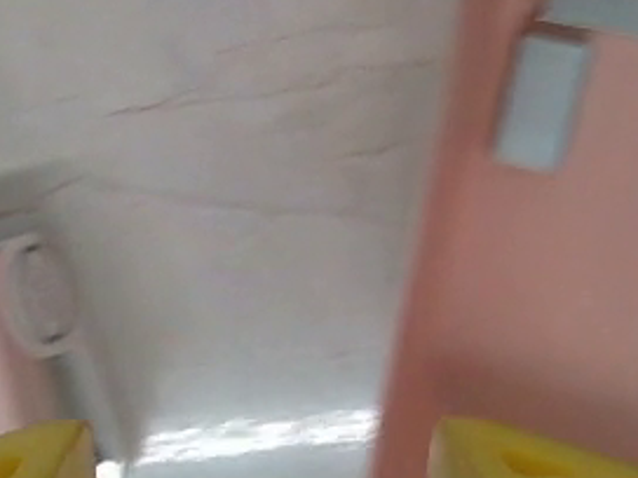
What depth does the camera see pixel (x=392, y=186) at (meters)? around 0.187 m
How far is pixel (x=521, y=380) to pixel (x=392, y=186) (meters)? around 0.048 m
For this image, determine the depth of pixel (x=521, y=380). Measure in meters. around 0.196 m
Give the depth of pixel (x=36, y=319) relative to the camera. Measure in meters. around 0.187 m
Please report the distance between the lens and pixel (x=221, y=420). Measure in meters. around 0.210 m
